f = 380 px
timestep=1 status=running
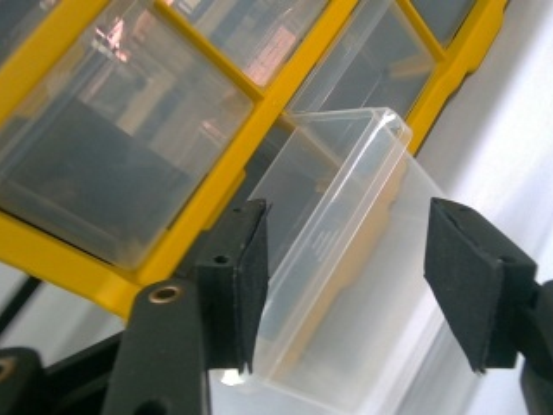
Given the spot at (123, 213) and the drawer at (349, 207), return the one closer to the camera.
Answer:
That would be the drawer at (349, 207).
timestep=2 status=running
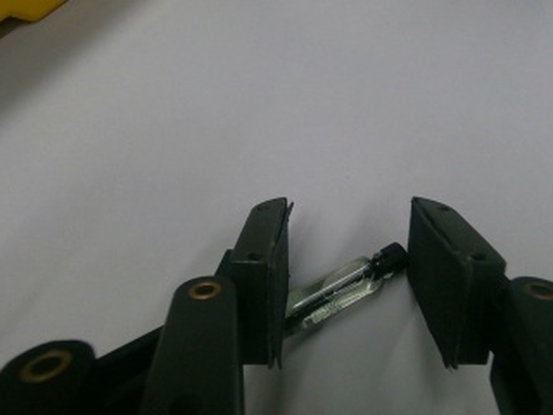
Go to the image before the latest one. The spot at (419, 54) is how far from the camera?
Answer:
The spot at (419, 54) sits about 267 millimetres away.
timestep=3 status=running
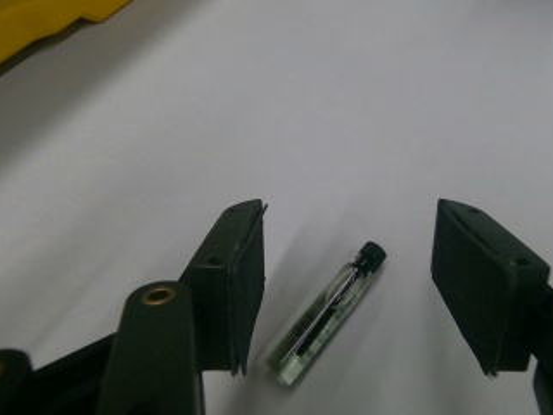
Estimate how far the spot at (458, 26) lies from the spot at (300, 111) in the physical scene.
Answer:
I get 107 millimetres.
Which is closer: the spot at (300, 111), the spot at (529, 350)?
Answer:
That's the spot at (529, 350).
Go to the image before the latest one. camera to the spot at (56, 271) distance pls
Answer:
Looks like 118 millimetres.
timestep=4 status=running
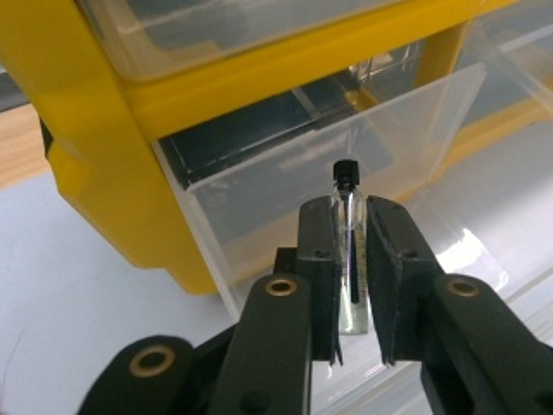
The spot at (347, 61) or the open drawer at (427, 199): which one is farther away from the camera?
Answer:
The open drawer at (427, 199).
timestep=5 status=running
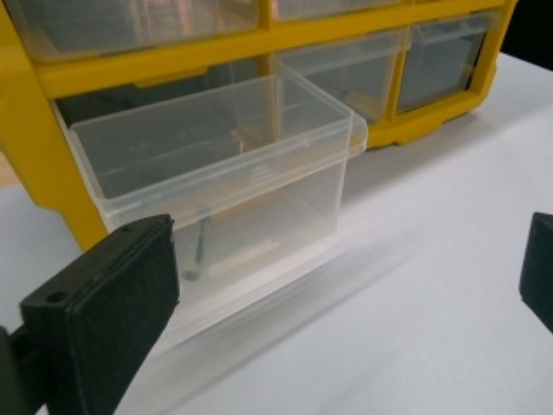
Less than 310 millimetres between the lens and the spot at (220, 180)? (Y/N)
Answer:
Y
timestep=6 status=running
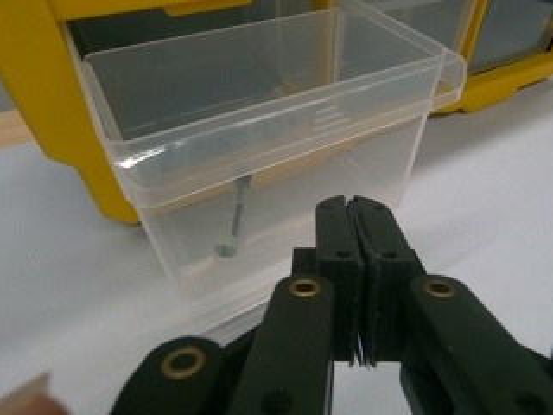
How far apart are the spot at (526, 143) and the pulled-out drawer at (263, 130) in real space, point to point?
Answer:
It comes to 244 millimetres.
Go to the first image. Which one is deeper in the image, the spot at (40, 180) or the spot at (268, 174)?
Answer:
The spot at (268, 174) lies farther out.
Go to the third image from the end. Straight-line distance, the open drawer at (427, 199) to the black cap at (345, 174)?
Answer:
About 138 millimetres.
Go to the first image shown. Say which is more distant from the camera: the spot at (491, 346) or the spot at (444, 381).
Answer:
It would be the spot at (444, 381).
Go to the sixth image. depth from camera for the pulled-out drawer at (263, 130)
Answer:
104 millimetres, roughly.
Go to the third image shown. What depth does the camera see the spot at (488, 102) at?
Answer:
166 millimetres or so.
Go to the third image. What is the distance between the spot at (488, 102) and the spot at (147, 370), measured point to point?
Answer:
Roughly 177 millimetres in a straight line.
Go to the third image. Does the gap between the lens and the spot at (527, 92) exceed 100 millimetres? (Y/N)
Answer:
Y
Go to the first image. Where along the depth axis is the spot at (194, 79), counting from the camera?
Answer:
203 millimetres.
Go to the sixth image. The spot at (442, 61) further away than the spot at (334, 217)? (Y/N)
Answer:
Y
